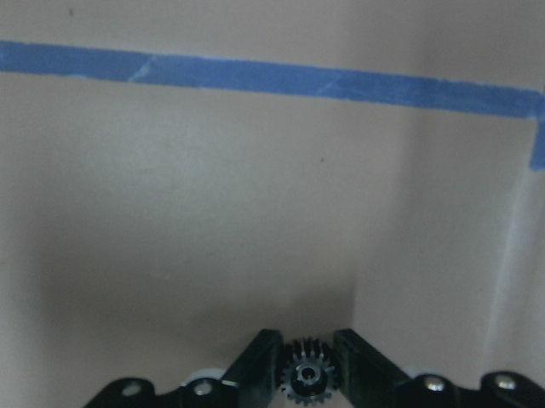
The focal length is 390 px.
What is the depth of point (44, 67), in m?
0.14
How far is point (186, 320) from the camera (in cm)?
16.1
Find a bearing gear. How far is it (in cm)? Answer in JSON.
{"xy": [309, 376], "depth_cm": 14.6}
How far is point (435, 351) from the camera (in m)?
0.16
